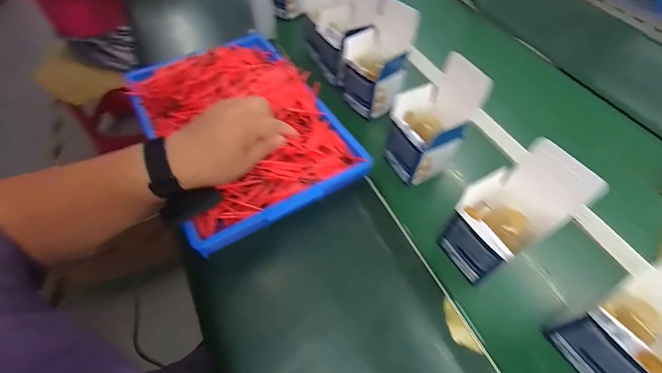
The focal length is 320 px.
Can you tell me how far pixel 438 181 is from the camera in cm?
55.3

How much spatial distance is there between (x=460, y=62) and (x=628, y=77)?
107.7 cm

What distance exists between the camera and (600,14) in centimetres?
108.0

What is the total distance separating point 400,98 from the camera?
48.2cm

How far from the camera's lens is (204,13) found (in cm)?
103.7

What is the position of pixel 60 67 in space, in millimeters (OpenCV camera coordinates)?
(-858, -376, 1003)

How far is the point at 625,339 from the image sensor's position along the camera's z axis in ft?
1.05

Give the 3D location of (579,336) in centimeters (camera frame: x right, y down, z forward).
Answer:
(27.6, 16.6, 35.1)

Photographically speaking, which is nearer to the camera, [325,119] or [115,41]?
[325,119]

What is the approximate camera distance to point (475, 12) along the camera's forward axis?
929 millimetres

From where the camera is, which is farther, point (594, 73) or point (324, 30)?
point (594, 73)

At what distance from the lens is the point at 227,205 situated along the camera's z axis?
1.505 feet

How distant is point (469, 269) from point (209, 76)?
0.51 m

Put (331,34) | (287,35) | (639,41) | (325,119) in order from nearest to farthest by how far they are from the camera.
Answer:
1. (325,119)
2. (331,34)
3. (287,35)
4. (639,41)

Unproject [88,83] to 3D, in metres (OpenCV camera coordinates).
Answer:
(-0.825, -0.351, 1.075)

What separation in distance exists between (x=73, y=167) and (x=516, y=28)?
1.48m

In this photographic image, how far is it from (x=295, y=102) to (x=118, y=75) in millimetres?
904

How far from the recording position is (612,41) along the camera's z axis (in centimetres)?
111.1

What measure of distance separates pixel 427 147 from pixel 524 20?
3.694 feet

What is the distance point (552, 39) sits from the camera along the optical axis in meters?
1.18

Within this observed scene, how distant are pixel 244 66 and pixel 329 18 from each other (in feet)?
0.69

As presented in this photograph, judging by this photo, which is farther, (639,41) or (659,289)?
(639,41)

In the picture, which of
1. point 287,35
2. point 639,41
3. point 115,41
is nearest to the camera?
point 287,35
